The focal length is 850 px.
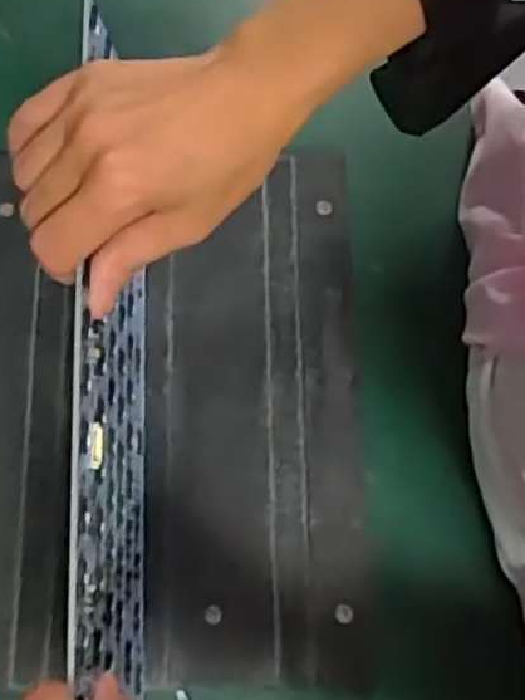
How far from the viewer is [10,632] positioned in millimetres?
396

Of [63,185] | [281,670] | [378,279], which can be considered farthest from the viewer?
[378,279]

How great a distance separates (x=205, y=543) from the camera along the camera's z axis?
411 mm

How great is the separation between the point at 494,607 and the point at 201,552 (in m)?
0.13

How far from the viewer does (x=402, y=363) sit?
1.457 ft

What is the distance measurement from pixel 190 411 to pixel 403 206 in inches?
6.01

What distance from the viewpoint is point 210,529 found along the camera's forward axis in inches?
16.27

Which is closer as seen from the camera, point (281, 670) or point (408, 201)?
point (281, 670)

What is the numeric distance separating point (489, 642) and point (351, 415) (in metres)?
0.11

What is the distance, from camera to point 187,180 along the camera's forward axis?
283 millimetres

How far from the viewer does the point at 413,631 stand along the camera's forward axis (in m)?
0.41

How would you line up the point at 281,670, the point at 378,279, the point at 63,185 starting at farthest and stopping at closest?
the point at 378,279
the point at 281,670
the point at 63,185

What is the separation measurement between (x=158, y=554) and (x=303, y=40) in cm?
23.7

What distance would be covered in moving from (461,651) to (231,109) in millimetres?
260

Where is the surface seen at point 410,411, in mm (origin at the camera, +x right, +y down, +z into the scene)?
(72, 28, 439)

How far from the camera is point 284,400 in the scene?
41.6 cm

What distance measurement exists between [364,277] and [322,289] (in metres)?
0.03

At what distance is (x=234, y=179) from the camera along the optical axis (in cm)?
29.2

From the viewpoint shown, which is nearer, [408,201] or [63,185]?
[63,185]

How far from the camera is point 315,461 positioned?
416mm

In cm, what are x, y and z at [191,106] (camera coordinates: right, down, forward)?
(-2.5, -8.5, 28.7)

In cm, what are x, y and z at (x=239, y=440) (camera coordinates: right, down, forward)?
(-1.2, 4.2, 42.7)
